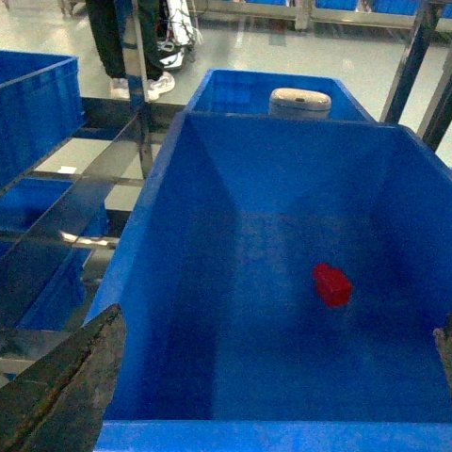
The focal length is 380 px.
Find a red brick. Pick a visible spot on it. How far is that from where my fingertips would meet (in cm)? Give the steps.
Where the fingertips would meet: at (281, 319), depth ≈ 10.1 cm
Red brick: at (331, 285), depth ≈ 48.5 cm
Ahead = object depth - fingertip depth = 48.5 - 10.1 = 38.4 cm
Right of the fingertips ≈ 9.8 cm
Down from the fingertips ≈ 4.4 cm
Total distance = sqrt(ahead^2 + right^2 + down^2) = sqrt(38.4^2 + 9.8^2 + 4.4^2) = 39.9 cm
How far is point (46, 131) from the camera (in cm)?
82.6
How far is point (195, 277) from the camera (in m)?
0.53
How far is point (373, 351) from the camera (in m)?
0.45
